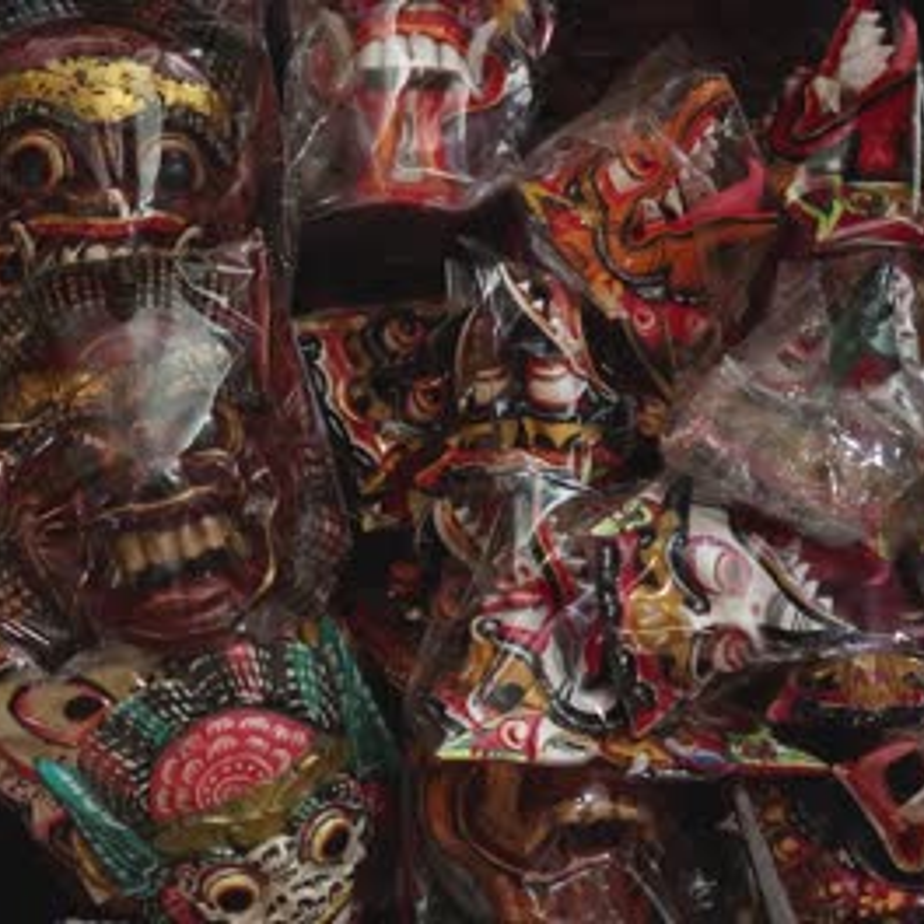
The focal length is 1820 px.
The gold crown on mask seen at (96, 89) and the large demon mask seen at (134, 453) are 16.9 cm apart.
